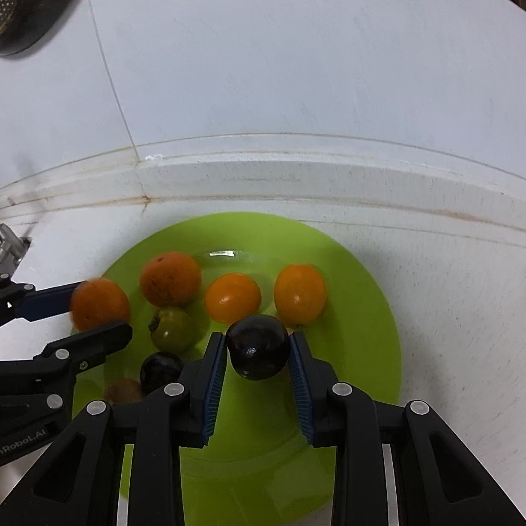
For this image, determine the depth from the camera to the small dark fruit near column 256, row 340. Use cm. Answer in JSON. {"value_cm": 10.6}
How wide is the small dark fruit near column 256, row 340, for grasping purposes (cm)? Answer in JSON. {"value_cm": 2.6}
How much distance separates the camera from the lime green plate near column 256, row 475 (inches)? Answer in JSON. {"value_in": 4.1}
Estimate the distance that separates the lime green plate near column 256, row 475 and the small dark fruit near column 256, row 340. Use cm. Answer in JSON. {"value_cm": 7.6}
